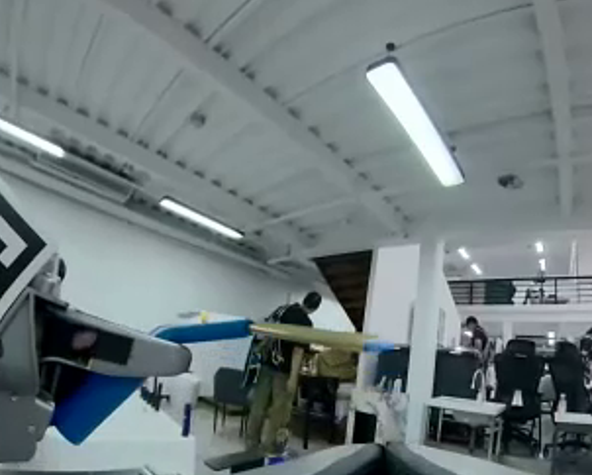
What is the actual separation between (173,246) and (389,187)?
415.4 centimetres

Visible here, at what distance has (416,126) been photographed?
75.58 inches

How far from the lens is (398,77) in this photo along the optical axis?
1630 millimetres

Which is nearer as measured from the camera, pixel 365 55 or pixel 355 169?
pixel 365 55

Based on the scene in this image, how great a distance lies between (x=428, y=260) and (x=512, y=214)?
117.9cm

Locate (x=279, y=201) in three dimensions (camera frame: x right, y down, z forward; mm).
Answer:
(-239, -510, 4334)

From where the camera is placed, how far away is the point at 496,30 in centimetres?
140.0

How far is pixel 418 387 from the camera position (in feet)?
9.497

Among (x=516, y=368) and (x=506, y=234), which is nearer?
(x=516, y=368)

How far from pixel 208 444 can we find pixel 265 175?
3358 mm

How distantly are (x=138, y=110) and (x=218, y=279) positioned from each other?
3.751 metres

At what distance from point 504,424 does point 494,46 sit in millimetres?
3578

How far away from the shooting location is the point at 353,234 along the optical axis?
4599 mm

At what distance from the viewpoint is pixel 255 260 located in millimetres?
6132

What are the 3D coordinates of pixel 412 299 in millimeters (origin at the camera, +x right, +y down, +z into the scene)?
(2023, 1059, 4851)

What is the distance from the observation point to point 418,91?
2053 millimetres

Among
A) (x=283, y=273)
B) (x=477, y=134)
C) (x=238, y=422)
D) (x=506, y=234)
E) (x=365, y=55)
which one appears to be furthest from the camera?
(x=283, y=273)

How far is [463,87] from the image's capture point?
1.866 meters

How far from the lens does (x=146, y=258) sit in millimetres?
5367

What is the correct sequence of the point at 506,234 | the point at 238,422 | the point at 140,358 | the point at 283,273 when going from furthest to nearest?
1. the point at 283,273
2. the point at 238,422
3. the point at 506,234
4. the point at 140,358

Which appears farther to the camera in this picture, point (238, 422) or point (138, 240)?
point (138, 240)

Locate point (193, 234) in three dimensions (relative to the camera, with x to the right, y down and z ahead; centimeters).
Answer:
(-185.2, -8.2, 553.3)

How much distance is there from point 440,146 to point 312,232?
10.711ft
